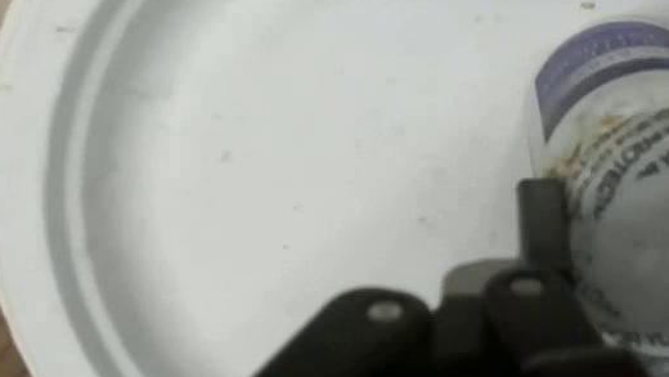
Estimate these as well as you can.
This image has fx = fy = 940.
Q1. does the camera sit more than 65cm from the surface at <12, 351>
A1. nope

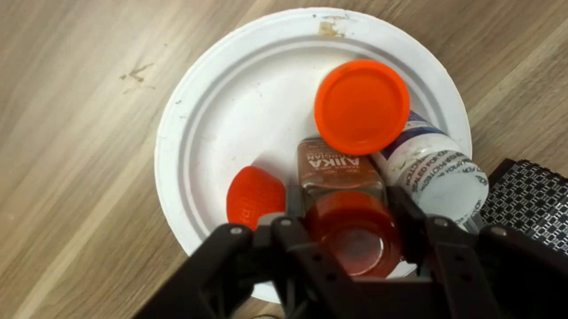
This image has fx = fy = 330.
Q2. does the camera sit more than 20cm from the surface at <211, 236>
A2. nope

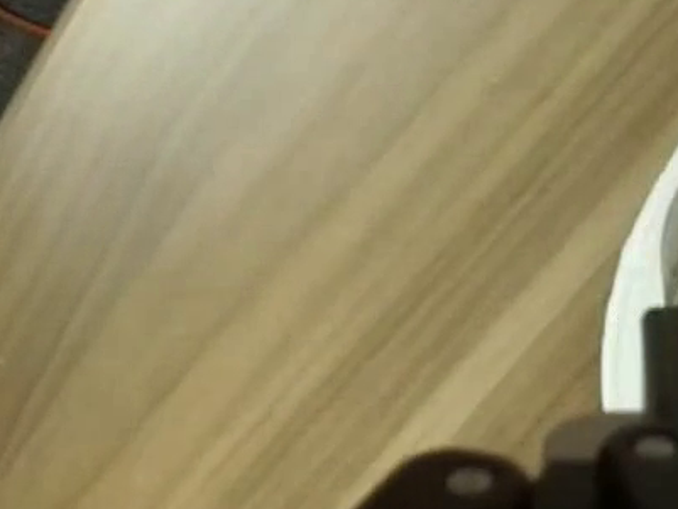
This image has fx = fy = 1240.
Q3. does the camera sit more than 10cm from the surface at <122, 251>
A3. yep

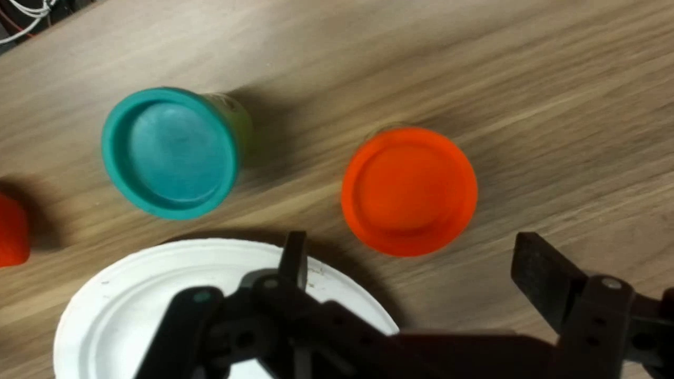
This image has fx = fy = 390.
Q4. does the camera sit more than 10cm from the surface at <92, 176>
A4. yep

